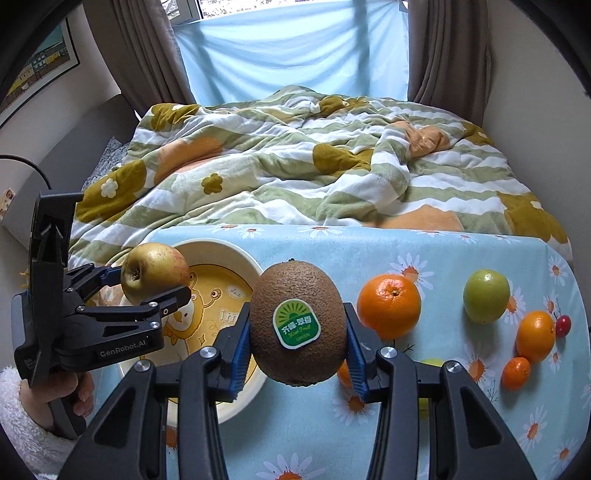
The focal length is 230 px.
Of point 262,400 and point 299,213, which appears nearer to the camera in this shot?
point 262,400

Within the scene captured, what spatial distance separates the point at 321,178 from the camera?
59.0cm

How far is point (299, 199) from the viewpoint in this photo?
0.546 metres

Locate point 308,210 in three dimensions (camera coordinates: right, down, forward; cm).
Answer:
(3.1, -9.6, 52.0)

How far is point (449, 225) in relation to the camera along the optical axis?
0.405 meters

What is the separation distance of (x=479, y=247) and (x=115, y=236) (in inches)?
34.82

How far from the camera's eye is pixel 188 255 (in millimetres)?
245

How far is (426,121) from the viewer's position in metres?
0.720

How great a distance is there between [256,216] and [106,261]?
539 millimetres

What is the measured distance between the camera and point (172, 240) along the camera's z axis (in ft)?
0.994

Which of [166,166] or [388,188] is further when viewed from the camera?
[166,166]

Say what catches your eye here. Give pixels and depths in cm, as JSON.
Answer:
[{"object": "rumpled floral blanket", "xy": [296, 163], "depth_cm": 59.4}, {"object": "daisy-print tablecloth", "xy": [462, 247], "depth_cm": 22.4}, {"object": "green sticker", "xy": [296, 325], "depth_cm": 9.1}]

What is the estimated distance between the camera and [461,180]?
1.734 feet

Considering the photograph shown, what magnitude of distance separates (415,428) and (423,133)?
2.796 ft

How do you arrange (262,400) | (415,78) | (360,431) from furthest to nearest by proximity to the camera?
(415,78) > (262,400) > (360,431)

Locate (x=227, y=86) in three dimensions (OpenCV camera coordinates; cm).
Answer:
(-42.3, -103.5, 108.9)

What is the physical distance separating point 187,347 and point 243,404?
96 mm

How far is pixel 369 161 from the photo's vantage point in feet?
1.881
